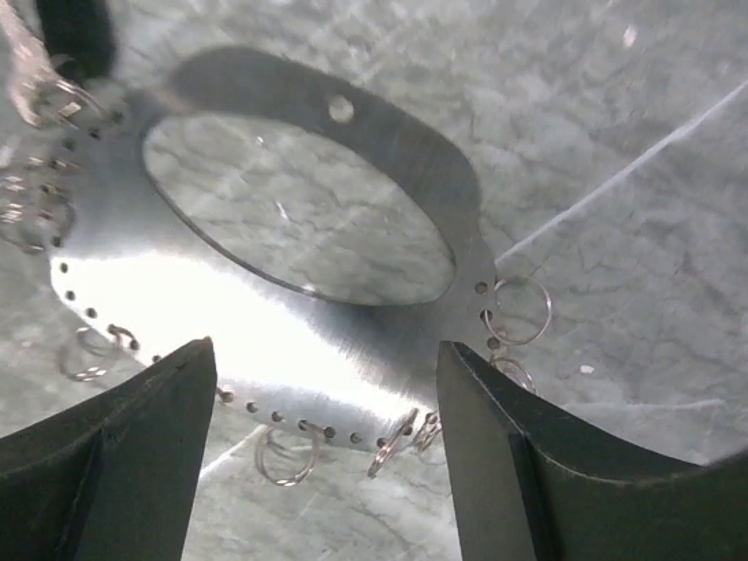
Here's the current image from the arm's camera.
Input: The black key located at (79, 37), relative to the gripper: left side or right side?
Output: Left
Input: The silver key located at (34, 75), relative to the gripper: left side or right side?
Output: Left
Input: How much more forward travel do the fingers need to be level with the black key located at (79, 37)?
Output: 11 cm
